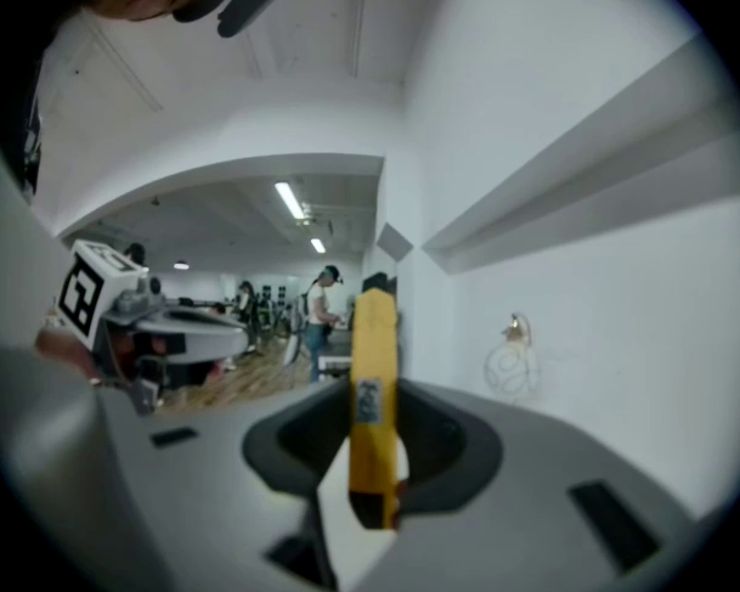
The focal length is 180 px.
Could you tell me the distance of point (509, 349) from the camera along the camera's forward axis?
0.330 metres

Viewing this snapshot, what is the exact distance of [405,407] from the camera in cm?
9.9

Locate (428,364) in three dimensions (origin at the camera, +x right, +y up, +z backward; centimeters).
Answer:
(30.9, -36.3, -91.4)

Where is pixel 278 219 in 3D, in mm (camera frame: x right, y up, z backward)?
(-2340, 1955, -4189)

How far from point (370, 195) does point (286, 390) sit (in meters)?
3.422

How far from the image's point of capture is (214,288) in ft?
18.996

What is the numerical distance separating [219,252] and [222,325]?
25.592 ft

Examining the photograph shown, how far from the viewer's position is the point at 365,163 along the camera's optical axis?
1.106 m

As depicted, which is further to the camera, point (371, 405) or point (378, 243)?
point (378, 243)

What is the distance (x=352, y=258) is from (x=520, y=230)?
5940 mm

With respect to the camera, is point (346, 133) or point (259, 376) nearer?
point (346, 133)

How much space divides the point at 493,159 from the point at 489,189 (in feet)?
0.268

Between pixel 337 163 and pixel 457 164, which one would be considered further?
pixel 337 163

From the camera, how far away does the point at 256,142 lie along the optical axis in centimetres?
93.8

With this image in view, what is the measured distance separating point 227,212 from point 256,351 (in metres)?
3.377

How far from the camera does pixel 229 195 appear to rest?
2834 mm

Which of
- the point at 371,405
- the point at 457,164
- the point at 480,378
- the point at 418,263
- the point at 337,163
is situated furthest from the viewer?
the point at 337,163

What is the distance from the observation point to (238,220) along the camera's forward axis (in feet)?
13.088

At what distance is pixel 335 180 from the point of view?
8.546 feet

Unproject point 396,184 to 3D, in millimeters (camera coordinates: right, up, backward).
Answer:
(152, 637, -934)

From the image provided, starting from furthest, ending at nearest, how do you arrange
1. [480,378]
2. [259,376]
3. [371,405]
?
1. [259,376]
2. [480,378]
3. [371,405]

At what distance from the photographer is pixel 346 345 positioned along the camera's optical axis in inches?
75.58

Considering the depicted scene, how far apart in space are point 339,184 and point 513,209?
2.916 m
